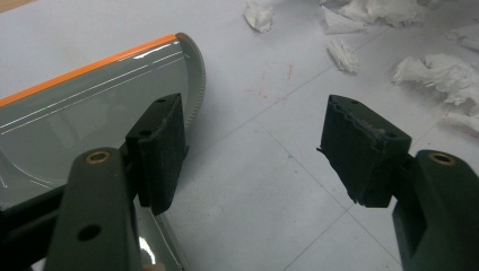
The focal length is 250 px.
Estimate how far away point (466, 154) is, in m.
0.17
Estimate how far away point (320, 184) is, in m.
0.16
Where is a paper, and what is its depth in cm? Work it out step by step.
Location: (258, 15)
Endpoints: (244, 13), (272, 20)
Apparent size = sqrt((272 - 244)^2 + (20 - 13)^2) = 29 px
Real size: about 3.1 cm
Depth = focal length * real size / apparent size = 250 * 3.1 / 29 = 26.7 cm
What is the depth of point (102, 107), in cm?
20.3
